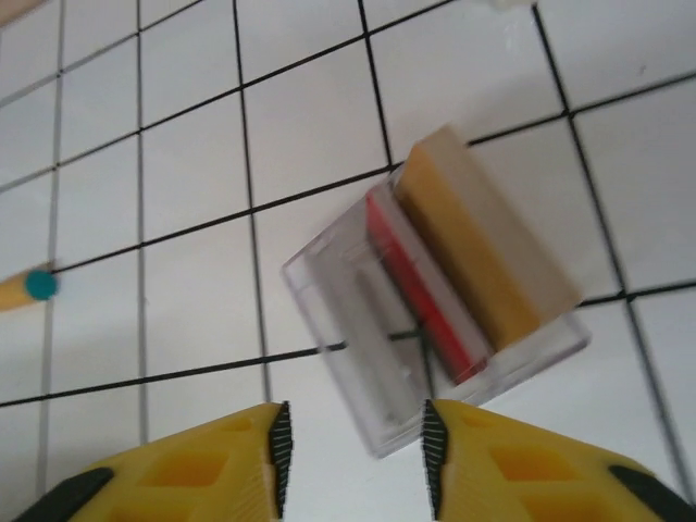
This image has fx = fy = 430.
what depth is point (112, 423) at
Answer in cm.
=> 30.1cm
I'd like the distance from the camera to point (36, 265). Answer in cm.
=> 36.6cm
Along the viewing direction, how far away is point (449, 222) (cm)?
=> 16.9cm
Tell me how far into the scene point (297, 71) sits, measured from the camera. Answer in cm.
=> 30.2cm
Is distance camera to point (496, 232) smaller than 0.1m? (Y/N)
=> N
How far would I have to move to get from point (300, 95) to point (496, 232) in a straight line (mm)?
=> 196mm
